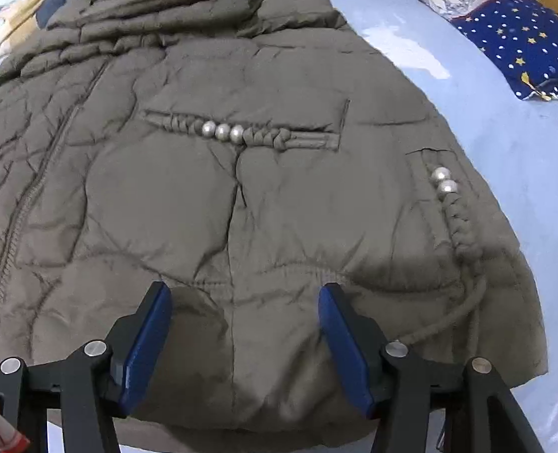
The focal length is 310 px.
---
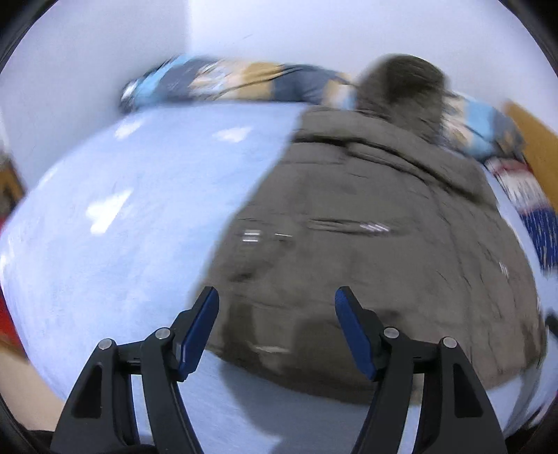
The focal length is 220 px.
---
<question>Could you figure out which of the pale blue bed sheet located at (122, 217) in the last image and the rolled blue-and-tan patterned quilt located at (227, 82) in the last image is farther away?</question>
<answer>the rolled blue-and-tan patterned quilt</answer>
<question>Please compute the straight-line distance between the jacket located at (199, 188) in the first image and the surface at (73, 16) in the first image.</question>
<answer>0.340 m</answer>
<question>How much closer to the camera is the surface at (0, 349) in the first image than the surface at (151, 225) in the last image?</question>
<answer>0.126 m</answer>
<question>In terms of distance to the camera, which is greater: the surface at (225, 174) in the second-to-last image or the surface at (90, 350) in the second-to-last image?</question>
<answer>the surface at (225, 174) in the second-to-last image</answer>
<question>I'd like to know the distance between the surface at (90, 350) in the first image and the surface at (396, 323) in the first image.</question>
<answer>0.102 m</answer>
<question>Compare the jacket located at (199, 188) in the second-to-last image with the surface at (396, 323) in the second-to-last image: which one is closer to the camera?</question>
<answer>the surface at (396, 323) in the second-to-last image</answer>
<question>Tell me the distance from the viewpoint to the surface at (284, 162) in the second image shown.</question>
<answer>0.262 m</answer>
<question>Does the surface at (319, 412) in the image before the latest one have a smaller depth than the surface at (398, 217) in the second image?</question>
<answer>yep</answer>
